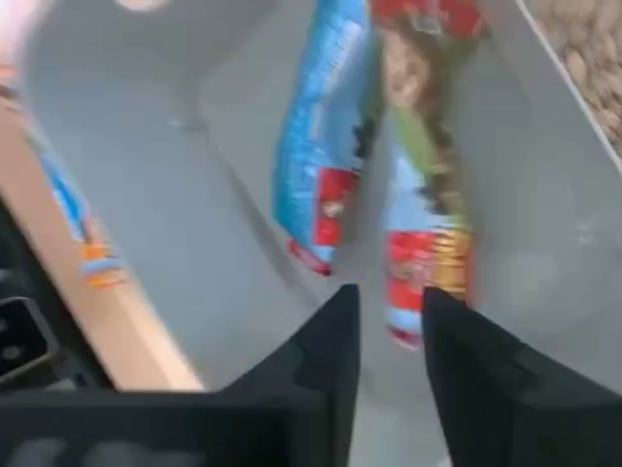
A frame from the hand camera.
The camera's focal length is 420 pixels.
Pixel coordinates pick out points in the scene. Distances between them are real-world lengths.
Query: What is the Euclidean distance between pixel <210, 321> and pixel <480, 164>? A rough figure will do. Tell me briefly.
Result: 11cm
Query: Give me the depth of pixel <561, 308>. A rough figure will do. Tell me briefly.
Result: About 16cm from the camera.
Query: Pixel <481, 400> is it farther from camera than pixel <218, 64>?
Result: No
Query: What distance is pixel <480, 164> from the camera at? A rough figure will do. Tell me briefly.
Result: About 15cm.
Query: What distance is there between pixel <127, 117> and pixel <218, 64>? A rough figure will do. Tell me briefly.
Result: Straight line: 6cm.
